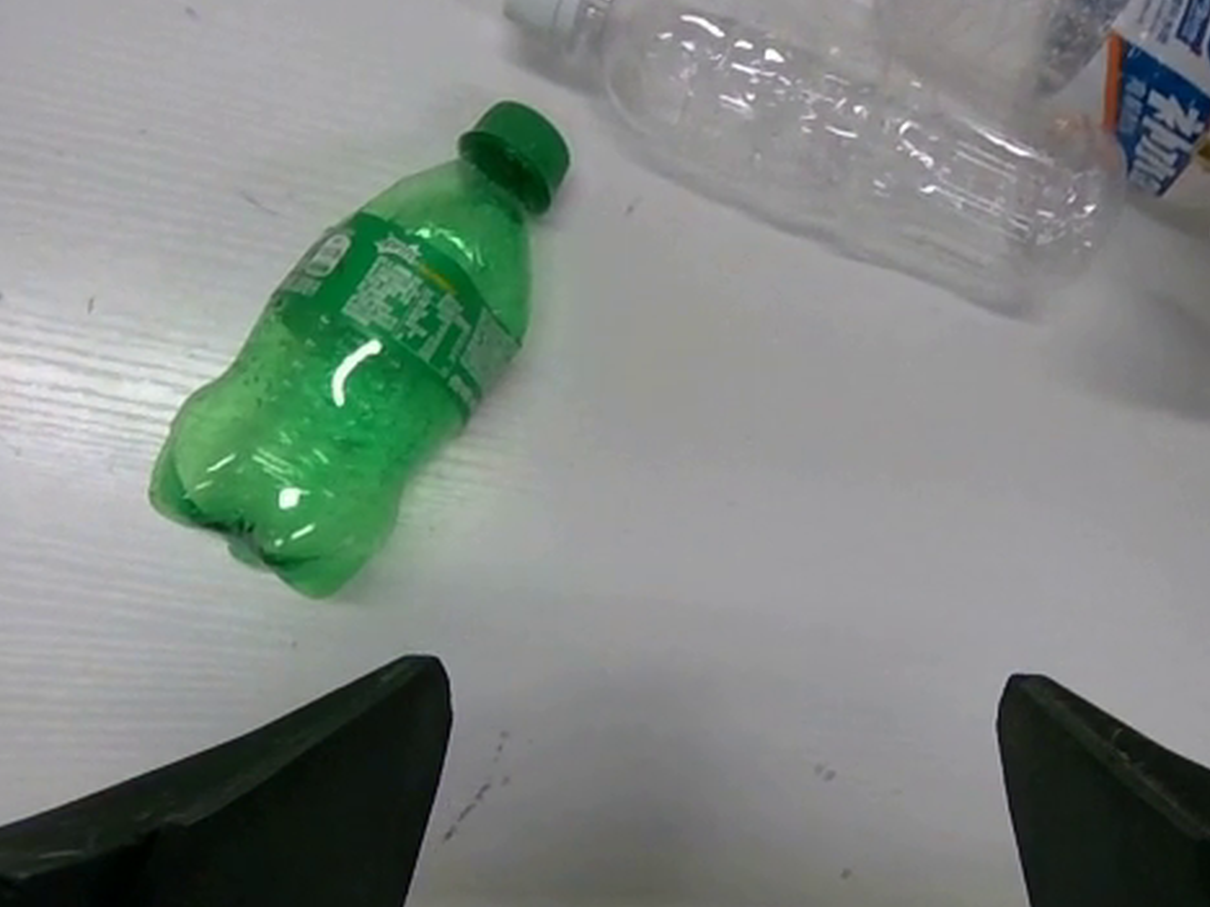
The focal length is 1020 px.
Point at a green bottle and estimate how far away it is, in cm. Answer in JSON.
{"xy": [373, 355], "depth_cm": 26.4}
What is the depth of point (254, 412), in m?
0.258
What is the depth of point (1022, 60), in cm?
36.4
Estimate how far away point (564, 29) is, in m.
0.314
